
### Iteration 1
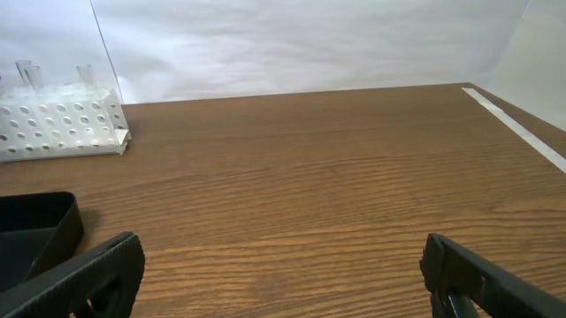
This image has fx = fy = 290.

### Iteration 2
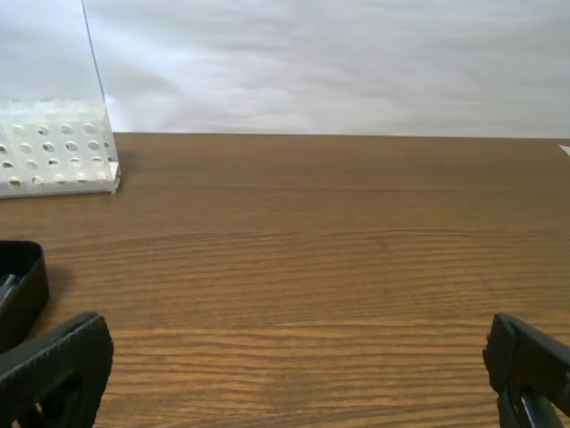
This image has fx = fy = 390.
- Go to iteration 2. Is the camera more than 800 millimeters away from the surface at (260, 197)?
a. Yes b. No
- b
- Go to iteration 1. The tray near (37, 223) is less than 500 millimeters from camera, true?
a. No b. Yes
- b
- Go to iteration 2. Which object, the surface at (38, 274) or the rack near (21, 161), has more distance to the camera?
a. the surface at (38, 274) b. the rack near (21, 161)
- b
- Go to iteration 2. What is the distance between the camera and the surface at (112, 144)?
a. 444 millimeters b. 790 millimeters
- a
